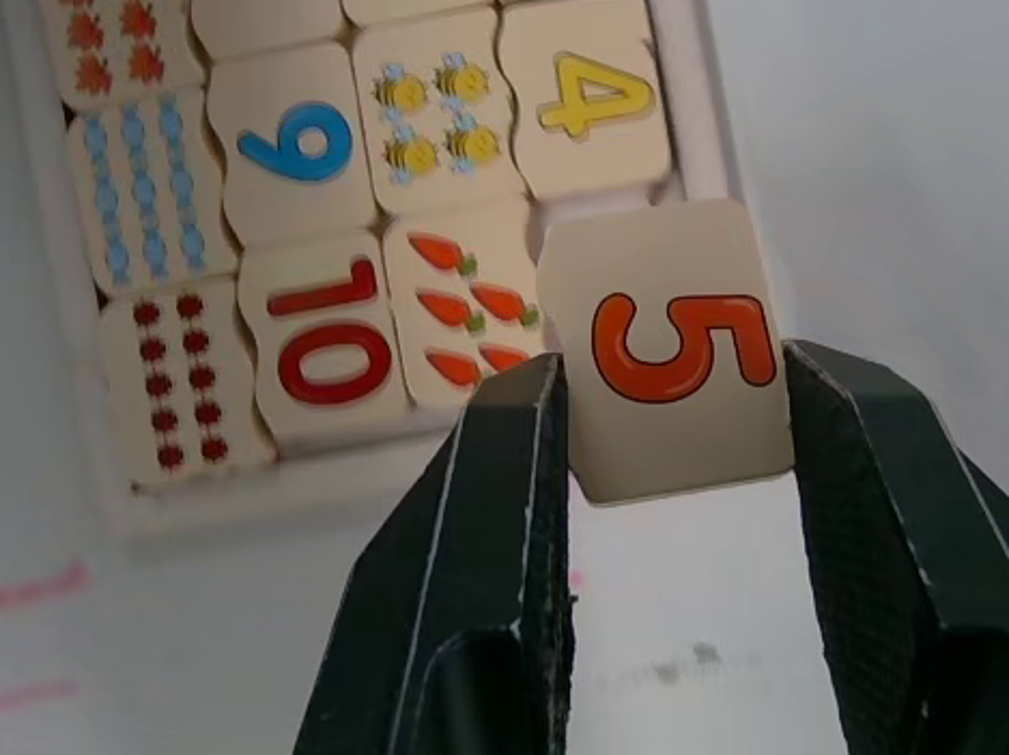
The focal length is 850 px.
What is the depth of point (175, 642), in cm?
16.1
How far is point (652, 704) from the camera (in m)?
0.159
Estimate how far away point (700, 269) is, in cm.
10.2
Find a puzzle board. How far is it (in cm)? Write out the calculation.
Position in the image: (668, 69)
Opposite edges: (36, 179), (711, 66)
Size in the image = √((711 − 36)² + (179 − 66)²) = 684 px
Physical size ≈ 12.9 cm
Depth = focal length × physical size / size in the image = 850 × 12.9 / 684 = 16.0 cm
